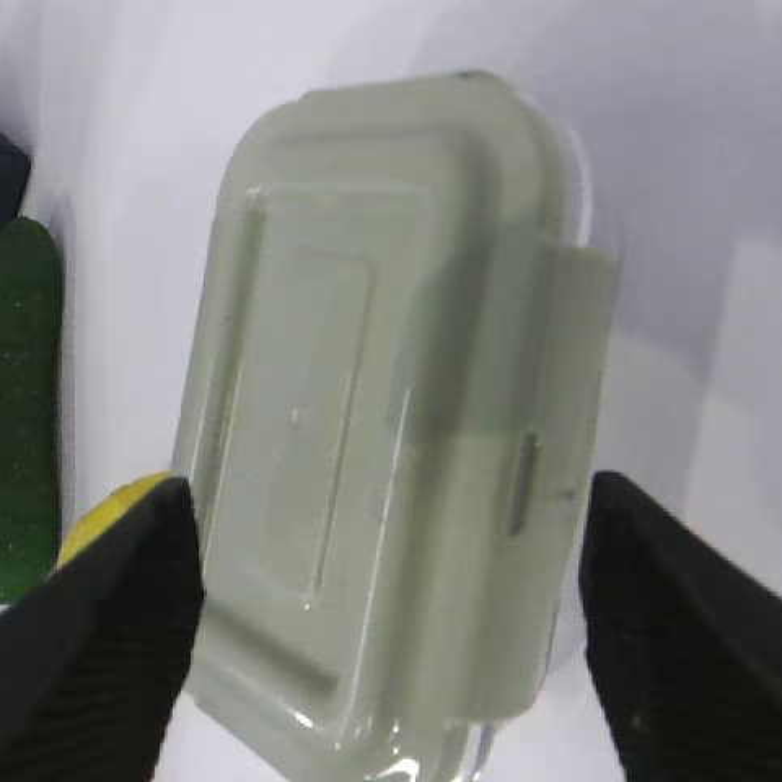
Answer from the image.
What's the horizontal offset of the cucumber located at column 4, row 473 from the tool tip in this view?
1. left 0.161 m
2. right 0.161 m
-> 1
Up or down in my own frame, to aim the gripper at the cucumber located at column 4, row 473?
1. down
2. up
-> 1
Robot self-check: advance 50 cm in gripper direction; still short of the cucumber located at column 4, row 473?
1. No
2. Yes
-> 1
